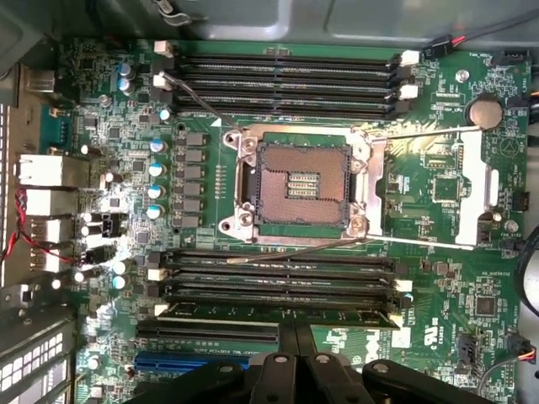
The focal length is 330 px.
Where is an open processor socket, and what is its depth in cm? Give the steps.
Position in the image: (302, 186)
Opposite edges: (235, 183), (375, 188)
Size in pixels = sqrt((375 - 235)^2 + (188 - 183)^2) = 140 px
Actual size ≈ 8.6 cm
Distance from the camera = focal length * actual size / size in pixels = 330 * 8.6 / 140 = 20.3 cm
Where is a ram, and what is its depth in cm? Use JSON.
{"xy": [269, 314], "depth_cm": 19.5}
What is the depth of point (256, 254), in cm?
21.2
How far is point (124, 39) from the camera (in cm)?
21.1
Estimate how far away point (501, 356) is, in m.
0.210
